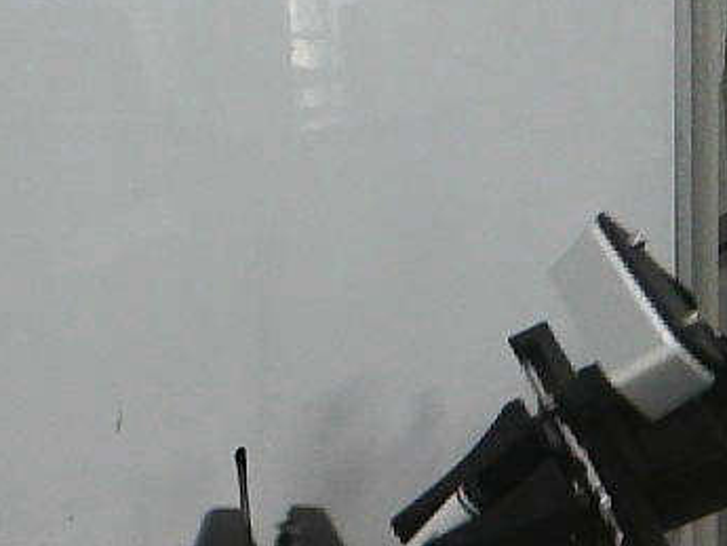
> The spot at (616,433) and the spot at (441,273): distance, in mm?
roughly 149 mm
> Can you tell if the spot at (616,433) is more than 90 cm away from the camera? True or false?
false
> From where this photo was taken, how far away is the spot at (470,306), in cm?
roughly 52.6 cm
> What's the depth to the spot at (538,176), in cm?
roughly 56.4 cm
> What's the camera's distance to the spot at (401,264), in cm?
roughly 47.6 cm
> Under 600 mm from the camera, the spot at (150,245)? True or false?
true
